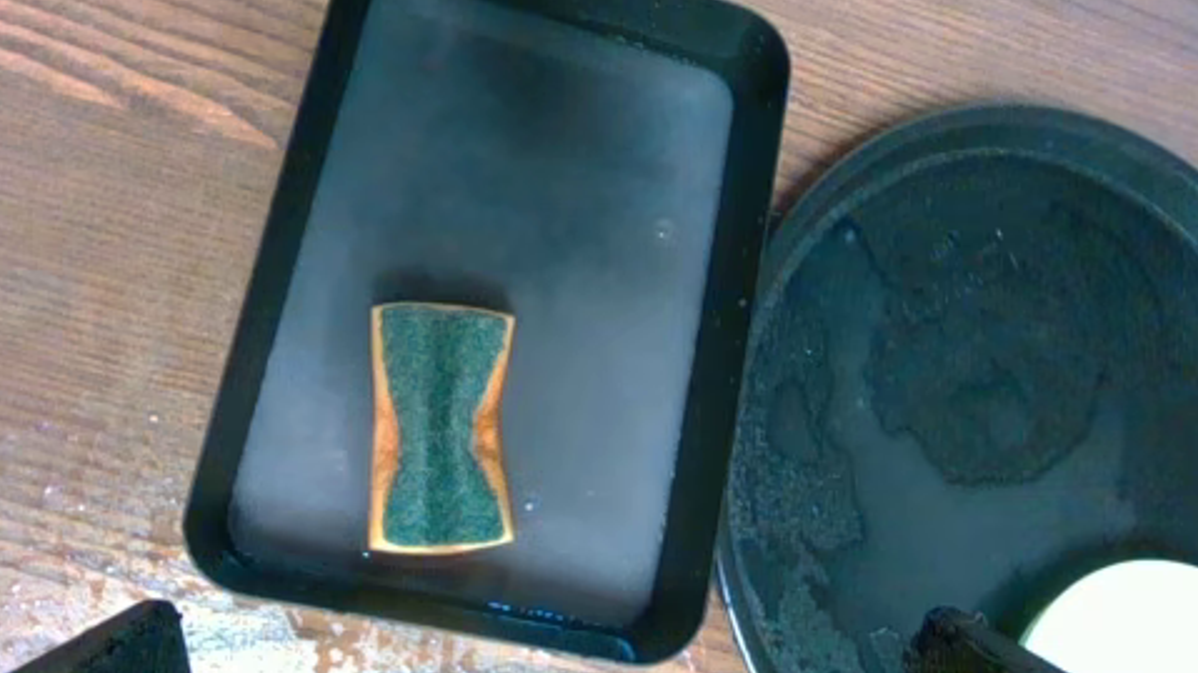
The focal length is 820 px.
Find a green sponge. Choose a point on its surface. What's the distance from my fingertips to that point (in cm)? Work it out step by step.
Where the fingertips would meet: at (539, 649), depth ~ 9.5 cm
Green sponge: at (438, 424), depth ~ 30.2 cm
Ahead = object depth - fingertip depth = 30.2 - 9.5 = 20.7 cm
Right of the fingertips ~ -3.9 cm
Down from the fingertips ~ -1.1 cm
Total distance = sqrt(ahead**2 + right**2 + down**2) = sqrt(20.7**2 + (-3.9)**2 + (-1.1)**2) = 21.1 cm
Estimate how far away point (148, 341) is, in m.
0.311
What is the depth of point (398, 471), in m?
0.297
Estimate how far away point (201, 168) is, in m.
0.324
